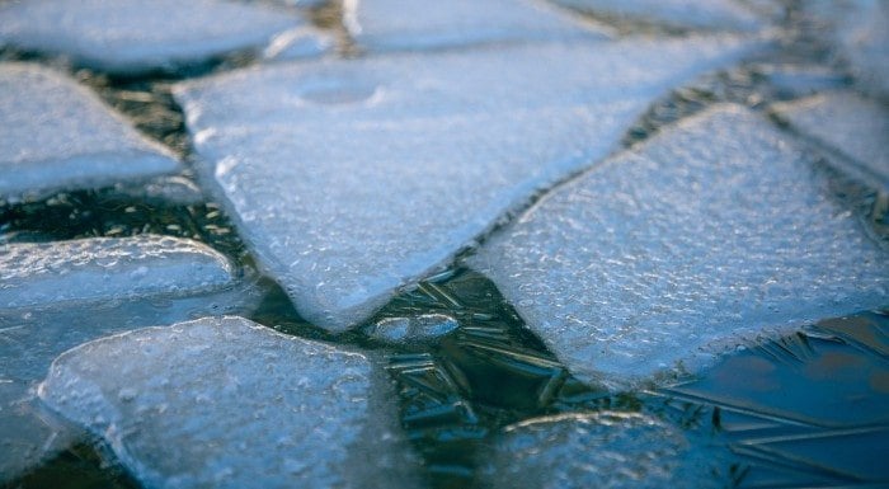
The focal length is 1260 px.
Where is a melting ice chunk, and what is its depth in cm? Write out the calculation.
Location: (414, 154)
Endpoints: (231, 205), (749, 47)
Span in pixels = sqrt((749 - 231)^2 + (205 - 47)^2) = 542 px
True span ≈ 50.0 cm
Distance from the camera = focal length * true span / span in pixels = 1260 * 50.0 / 542 = 116.2 cm
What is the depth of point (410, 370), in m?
0.92
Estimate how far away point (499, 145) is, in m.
1.17
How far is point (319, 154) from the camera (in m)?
1.14
